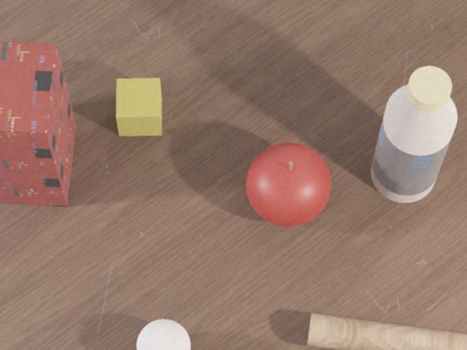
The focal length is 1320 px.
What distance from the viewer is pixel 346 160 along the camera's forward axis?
1.06 meters

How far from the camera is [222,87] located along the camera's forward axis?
1.09 m

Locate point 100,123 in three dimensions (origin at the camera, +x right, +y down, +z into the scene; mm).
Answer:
(-108, -42, 1074)

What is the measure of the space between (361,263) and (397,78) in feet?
0.55

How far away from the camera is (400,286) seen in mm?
1020

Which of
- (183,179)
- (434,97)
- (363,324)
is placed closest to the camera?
(434,97)

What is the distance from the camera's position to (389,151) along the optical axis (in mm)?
983

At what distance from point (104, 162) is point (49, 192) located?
0.06 m

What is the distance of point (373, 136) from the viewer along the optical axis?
1.07 meters

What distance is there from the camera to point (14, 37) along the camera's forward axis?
43.55 inches

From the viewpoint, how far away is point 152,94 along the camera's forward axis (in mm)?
1047

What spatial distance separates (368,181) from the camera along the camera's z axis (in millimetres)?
1055

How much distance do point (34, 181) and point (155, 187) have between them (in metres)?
0.10

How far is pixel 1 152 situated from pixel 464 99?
1.260 ft

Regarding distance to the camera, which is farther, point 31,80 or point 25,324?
point 25,324

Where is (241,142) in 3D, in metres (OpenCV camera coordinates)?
(0.007, -0.026, 1.068)
